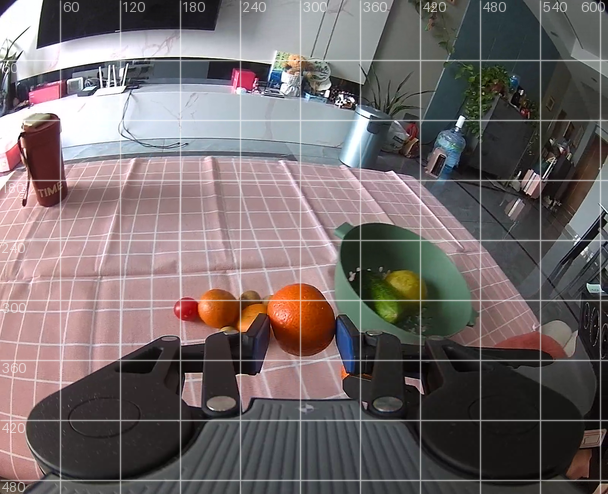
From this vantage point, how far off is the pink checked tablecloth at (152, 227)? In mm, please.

About 397 mm.

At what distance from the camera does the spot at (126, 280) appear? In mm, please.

About 314 mm.

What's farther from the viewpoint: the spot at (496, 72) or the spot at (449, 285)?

The spot at (496, 72).

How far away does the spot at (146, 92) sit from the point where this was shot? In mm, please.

About 1258 mm.

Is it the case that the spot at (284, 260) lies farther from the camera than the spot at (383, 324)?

Yes.

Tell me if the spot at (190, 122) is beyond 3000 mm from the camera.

No.

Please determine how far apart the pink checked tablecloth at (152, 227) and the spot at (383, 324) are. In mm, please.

About 361 mm.

